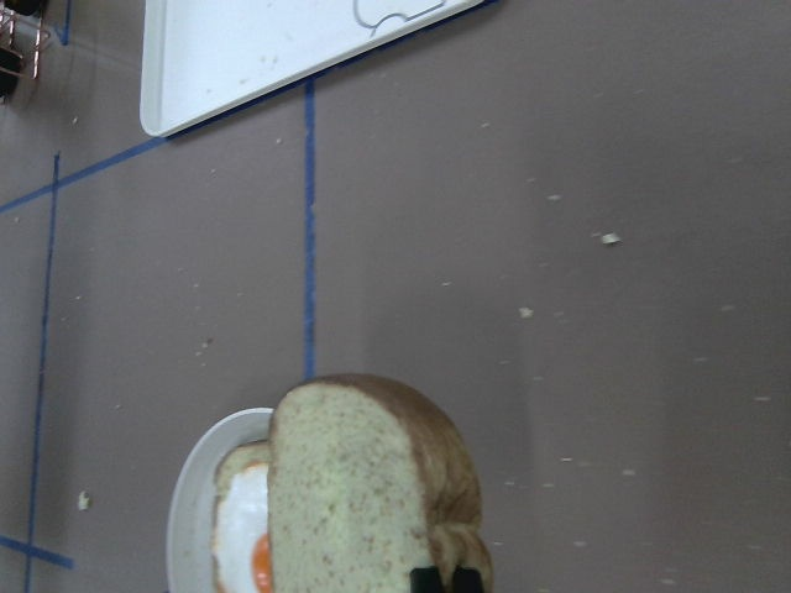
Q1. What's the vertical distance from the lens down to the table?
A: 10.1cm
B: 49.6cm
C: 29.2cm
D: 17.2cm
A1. C: 29.2cm

